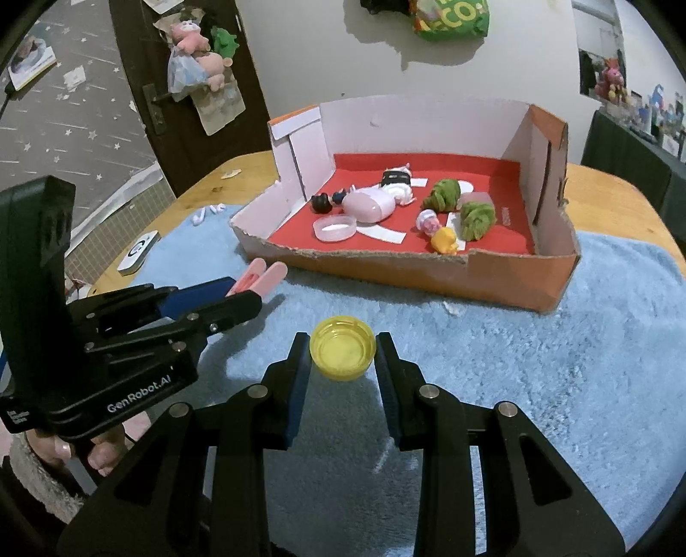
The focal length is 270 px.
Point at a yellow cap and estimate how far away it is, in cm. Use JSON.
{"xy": [341, 343], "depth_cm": 11.9}
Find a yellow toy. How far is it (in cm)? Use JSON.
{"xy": [444, 240], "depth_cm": 19.2}
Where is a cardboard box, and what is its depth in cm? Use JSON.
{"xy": [506, 130], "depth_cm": 22.8}
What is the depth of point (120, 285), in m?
0.311
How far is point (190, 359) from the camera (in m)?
0.096
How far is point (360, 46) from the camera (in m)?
0.937
